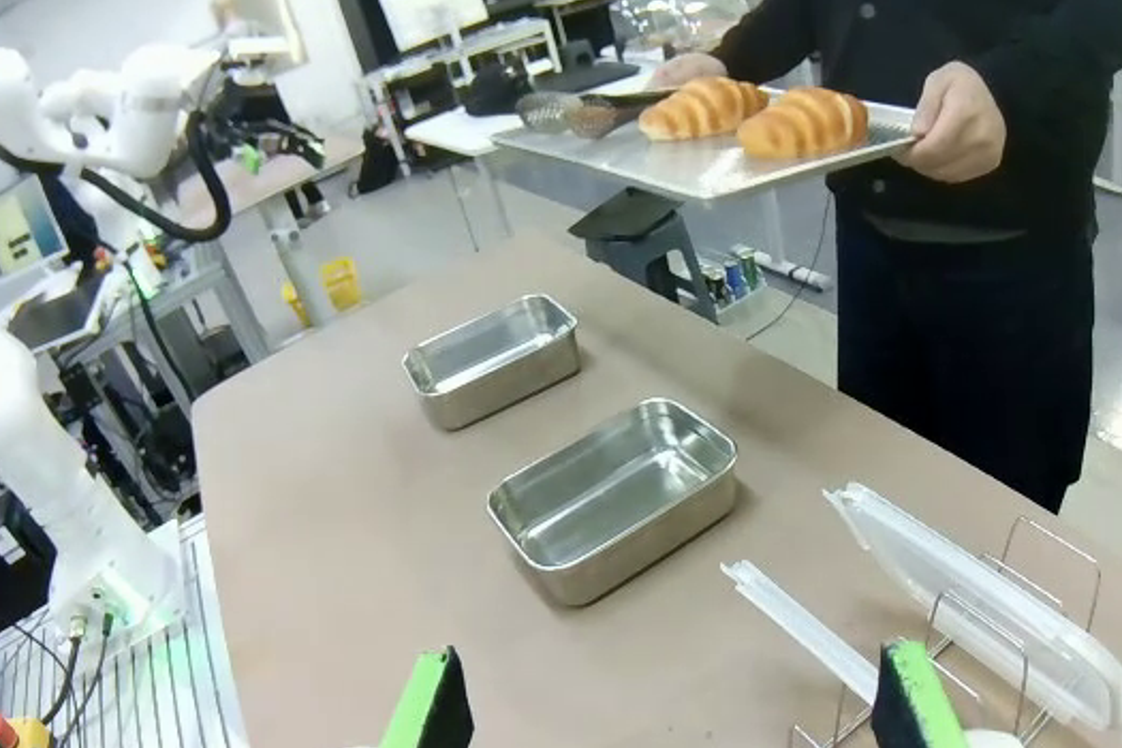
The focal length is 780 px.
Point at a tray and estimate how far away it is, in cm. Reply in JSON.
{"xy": [590, 513], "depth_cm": 65.4}
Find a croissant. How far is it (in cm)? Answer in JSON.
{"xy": [823, 112], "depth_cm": 52.5}
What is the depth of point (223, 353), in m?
2.632
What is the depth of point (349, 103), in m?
4.835
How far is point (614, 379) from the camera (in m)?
0.810
